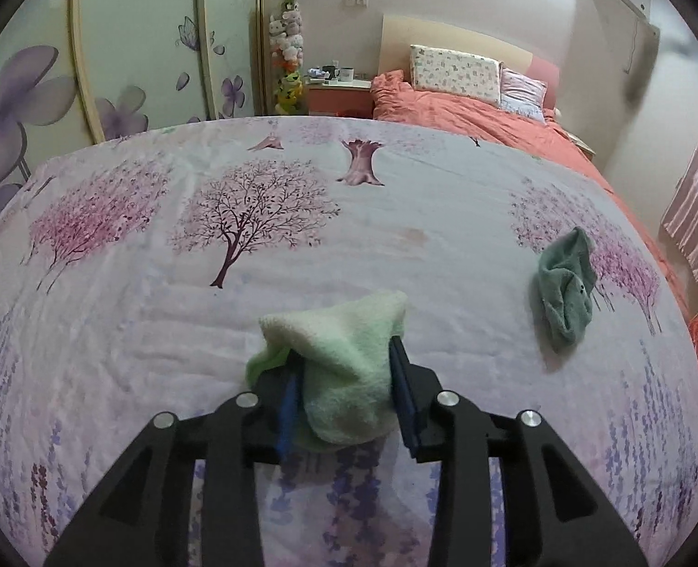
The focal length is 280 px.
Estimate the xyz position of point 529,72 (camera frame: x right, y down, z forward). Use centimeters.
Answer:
(140.1, -162.0, 138.0)

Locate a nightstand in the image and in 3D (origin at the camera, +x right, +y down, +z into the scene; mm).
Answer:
(339, 94), at (-59, -1225, 1546)

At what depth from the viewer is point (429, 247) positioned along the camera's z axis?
0.182 m

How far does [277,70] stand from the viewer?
1560 millimetres

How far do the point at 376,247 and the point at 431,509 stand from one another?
0.489 feet

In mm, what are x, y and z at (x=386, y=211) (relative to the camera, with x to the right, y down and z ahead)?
(27, -53, 203)

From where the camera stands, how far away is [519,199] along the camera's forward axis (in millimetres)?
240

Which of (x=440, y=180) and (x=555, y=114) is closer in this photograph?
(x=440, y=180)

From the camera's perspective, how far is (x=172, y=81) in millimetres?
804

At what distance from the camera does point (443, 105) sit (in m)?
1.261

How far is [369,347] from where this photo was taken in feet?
0.331

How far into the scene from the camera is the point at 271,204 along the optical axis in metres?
0.200

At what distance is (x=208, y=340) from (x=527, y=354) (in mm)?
173

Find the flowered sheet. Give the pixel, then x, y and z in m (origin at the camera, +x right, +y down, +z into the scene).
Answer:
(302,237), at (-0.030, -0.030, 0.179)

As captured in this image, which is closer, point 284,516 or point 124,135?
point 284,516

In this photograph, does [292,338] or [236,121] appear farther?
[236,121]

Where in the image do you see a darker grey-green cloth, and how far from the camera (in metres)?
[567, 285], 0.145 metres

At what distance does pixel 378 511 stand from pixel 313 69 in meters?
2.122

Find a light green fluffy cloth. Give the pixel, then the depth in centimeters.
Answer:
(344, 347), 9.7 centimeters

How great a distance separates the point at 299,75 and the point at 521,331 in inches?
82.93

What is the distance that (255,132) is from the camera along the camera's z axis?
292 millimetres
